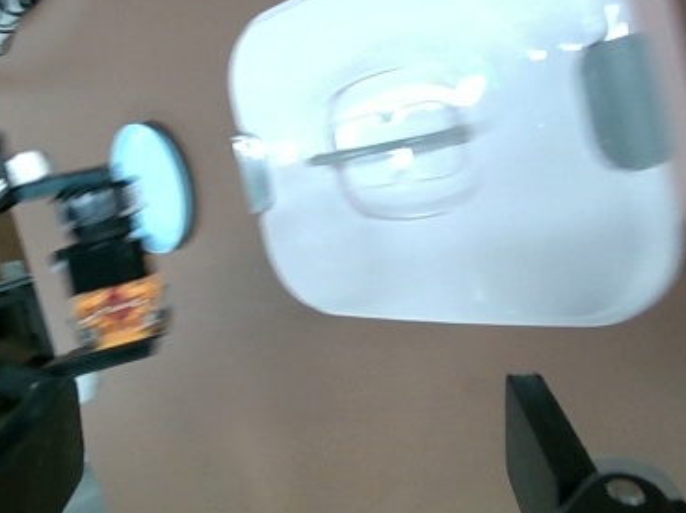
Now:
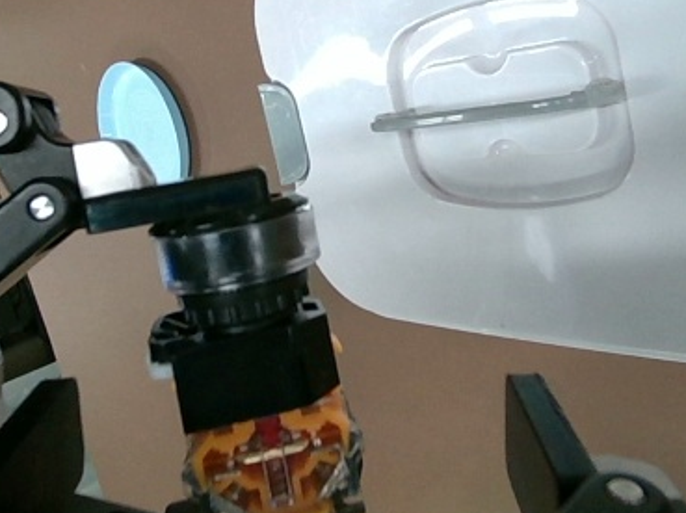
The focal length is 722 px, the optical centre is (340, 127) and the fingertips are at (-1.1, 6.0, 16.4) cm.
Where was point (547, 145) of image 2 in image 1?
[428, 172]
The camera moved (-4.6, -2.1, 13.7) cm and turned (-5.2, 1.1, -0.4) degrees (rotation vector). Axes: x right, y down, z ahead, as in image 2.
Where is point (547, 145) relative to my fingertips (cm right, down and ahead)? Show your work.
Match in image 1: (428, 172)
Lens distortion: small
Corrected for the turn = (428, 172) rotated by (5.2, -1.1, 0.4) degrees = (414, 107)
Shift in x = 414 − 547 = -133 px
Pixels from centre = 414 − 340 = 74 px
Depth = (focal length × move right − pixels from centre × move ahead) / shift = (722 × (-4.6) − 74 × 13.7) / (-133) = (-3321.2 − 1013.8) / (-133) = -4335 / (-133) = 32.6 cm
Right of the camera = (x − centre x) × depth / focal length = (547 − 340) × 32.6 / 722 = 9.3 cm
Down from the camera = (y − centre y) × depth / focal length = (145 − 127) × 32.6 / 722 = 0.8 cm
From the fingertips = (right, down, depth) − fingertips = (9.3, 0.8, 32.6) − (-1.1, 6.0, 16.4) = (10.4, -5.2, 16.2) cm
Would the fingertips close on that exact spot? no
